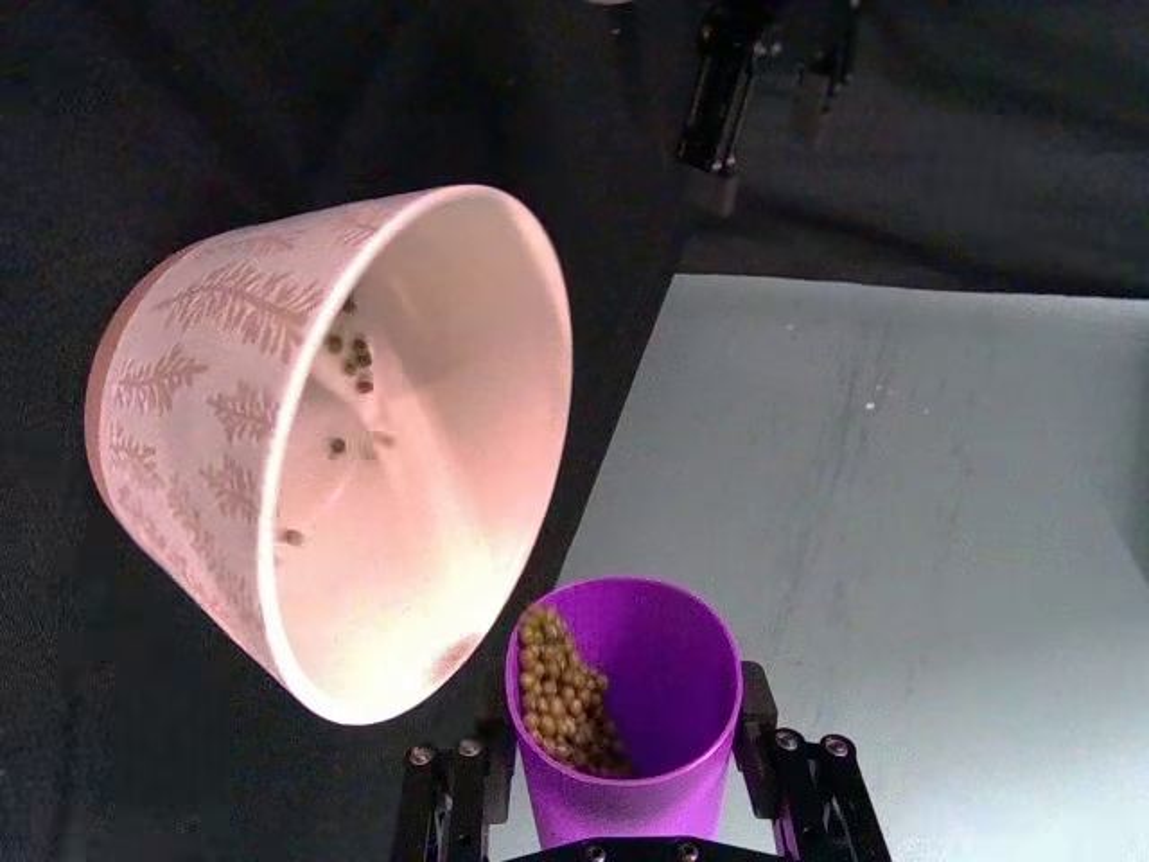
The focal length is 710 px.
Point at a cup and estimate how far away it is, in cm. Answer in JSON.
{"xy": [325, 412], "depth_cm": 22.7}
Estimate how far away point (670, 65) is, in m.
0.473
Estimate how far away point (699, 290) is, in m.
0.925
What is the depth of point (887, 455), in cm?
77.1
